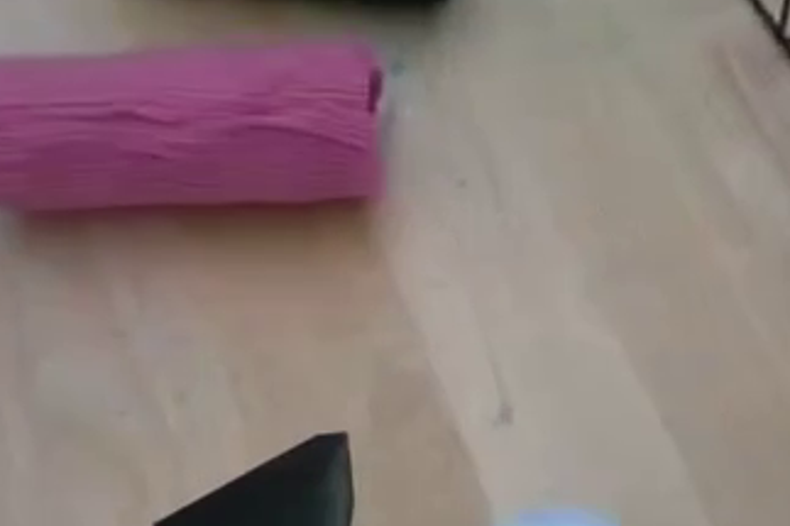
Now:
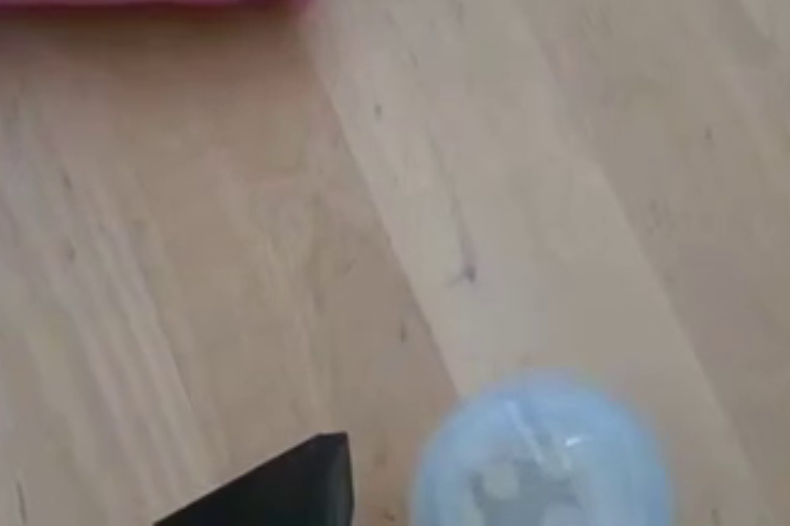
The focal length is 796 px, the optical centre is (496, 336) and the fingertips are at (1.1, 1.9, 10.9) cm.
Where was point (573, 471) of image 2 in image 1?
out of view
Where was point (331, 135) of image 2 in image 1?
[392, 302]
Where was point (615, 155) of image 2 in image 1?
[626, 319]
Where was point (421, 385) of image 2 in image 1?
[463, 512]
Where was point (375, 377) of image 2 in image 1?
[423, 504]
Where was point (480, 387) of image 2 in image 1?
[512, 514]
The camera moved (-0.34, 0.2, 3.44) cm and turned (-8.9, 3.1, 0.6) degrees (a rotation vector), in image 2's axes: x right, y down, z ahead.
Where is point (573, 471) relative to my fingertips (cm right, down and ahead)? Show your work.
Same point in image 1: out of view, so can't triangulate
Depth by eye ≈ 12.2 cm
Right of the camera = (x − centre x) × depth ÷ focal length = (573 − 496) × 12.2 ÷ 796 = 1.2 cm
Down from the camera = (y − centre y) × depth ÷ focal length = (471 − 336) × 12.2 ÷ 796 = 2.1 cm
Offset = (right, down, depth) − fingertips = (1.2, 2.1, 12.2) − (1.1, 1.9, 10.9) = (0.1, 0.2, 1.3) cm
Between the fingers? maybe
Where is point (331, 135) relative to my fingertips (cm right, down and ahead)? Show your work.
Same point in image 1: (392, 302)
Lens distortion: small
With the camera's turn undone = (392, 302) rotated by (8.9, -3.1, -0.6) degrees = (344, 177)
Shift in y = 177 − 135 = 42 px
Pixels from centre = 177 − 336 = -159 px
Depth = (focal length × move down − pixels from centre × move ahead) ÷ shift = (796 × 0.2 − (-159) × 3.44) ÷ 42 = (159.2 − (-546.96)) ÷ 42 = 706.16 ÷ 42 = 16.8 cm
Right of the camera = (x − centre x) × depth ÷ focal length = (331 − 496) × 16.8 ÷ 796 = -3.5 cm
Down from the camera = (y − centre y) × depth ÷ focal length = (135 − 336) × 16.8 ÷ 796 = -4.2 cm
Offset = (right, down, depth) − fingertips = (-3.5, -4.2, 16.8) − (1.1, 1.9, 10.9) = (-4.6, -6.1, 5.9) cm
Between the fingers? no
